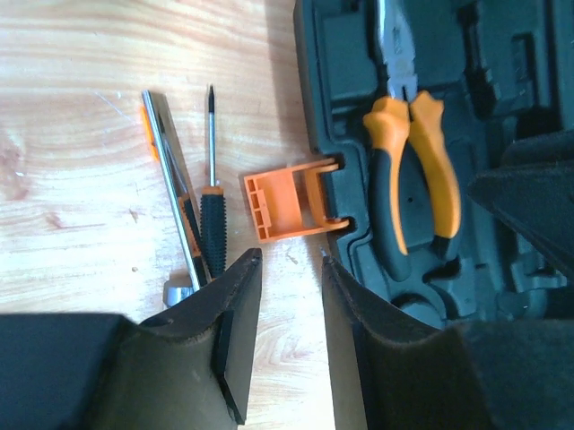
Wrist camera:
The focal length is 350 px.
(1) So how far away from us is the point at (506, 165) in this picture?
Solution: 6.2 inches.
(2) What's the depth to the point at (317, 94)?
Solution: 6.2 inches.
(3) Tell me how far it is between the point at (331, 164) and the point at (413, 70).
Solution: 2.4 inches.
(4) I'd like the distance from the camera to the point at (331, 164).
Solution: 6.5 inches.
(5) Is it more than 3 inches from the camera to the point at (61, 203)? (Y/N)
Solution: Y.
